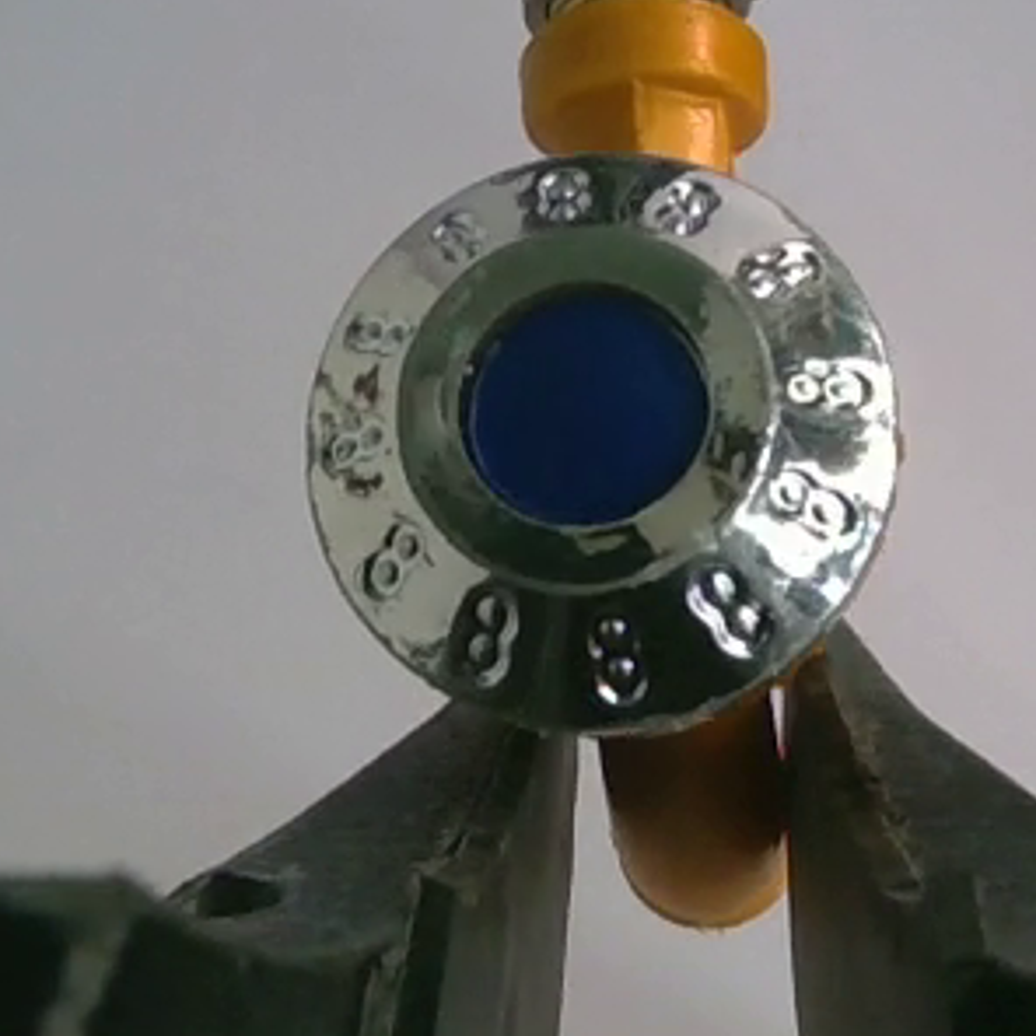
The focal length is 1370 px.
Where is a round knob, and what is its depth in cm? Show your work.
Position in the image: (603, 421)
Endpoints: (309, 446), (897, 446)
Size in the image = 897 - 309 = 588 px
Actual size: about 4.4 cm
Distance = focal length * actual size / size in the image = 1370 * 4.4 / 588 = 10.3 cm
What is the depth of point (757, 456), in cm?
9.8
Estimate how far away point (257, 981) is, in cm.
4.2
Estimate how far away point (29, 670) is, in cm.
71.4
